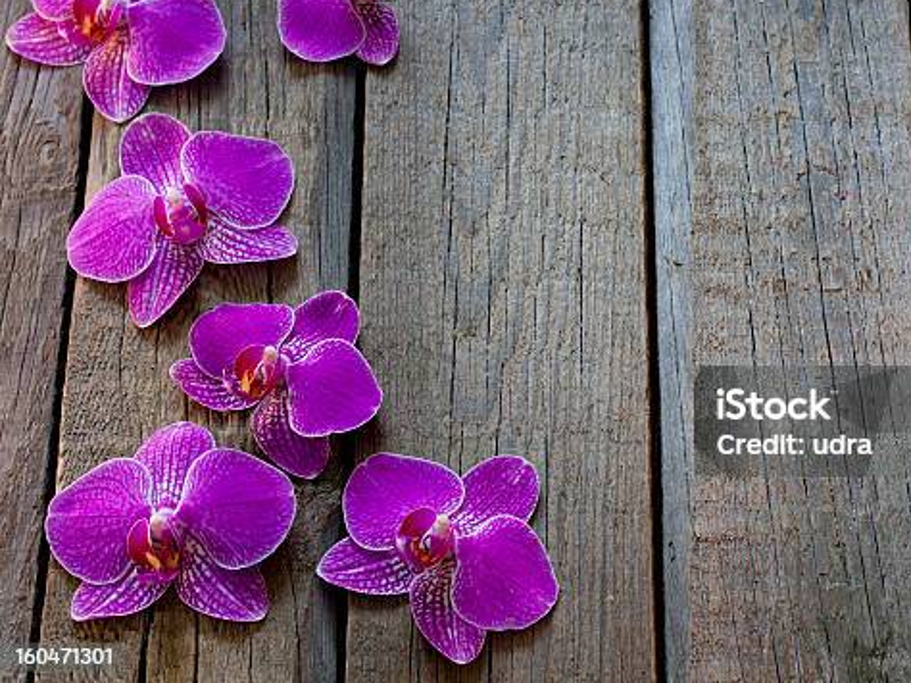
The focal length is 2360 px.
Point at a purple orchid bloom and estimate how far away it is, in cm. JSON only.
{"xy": [172, 528], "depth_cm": 83.1}
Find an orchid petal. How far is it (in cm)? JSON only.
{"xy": [98, 520], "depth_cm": 84.3}
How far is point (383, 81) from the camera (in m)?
0.917
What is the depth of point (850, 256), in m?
0.888
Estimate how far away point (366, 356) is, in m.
0.878
